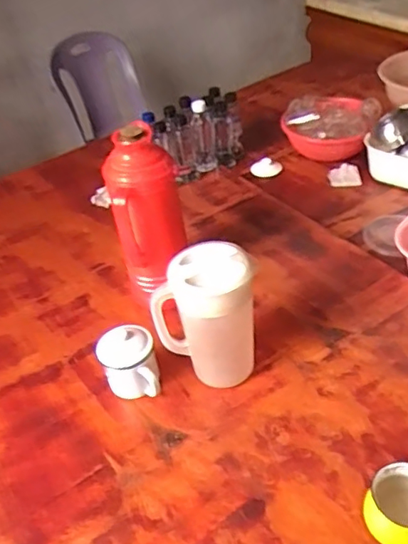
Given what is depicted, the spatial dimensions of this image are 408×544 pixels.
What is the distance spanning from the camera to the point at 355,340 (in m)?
1.00

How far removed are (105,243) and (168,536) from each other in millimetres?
791

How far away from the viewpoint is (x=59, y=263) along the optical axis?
52.43 inches

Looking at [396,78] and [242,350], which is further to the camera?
[396,78]

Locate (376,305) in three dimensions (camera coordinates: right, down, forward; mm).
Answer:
(336, 66, 1069)

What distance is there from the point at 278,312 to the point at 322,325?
0.10 m

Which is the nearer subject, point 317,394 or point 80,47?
point 317,394

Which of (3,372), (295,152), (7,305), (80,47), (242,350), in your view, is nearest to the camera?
(242,350)

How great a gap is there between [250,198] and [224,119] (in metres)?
0.26

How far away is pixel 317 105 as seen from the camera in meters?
1.59

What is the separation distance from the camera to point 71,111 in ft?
8.42

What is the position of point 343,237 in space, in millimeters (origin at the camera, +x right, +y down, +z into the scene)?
(326, -80, 1292)

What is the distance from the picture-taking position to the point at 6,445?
36.24 inches

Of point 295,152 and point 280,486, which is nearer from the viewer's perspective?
point 280,486

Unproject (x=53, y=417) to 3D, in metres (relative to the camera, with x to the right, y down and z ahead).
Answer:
(-0.264, 0.255, 0.950)

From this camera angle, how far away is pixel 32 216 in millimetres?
1491

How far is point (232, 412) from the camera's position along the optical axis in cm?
91.9

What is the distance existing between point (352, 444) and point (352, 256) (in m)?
0.50

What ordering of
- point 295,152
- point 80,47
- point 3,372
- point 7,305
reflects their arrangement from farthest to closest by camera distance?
point 80,47 > point 295,152 > point 7,305 > point 3,372

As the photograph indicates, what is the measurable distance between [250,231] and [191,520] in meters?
0.78

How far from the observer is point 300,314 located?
1.09 meters

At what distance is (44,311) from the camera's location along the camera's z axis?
118.0 centimetres

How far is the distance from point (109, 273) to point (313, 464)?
65.5 cm
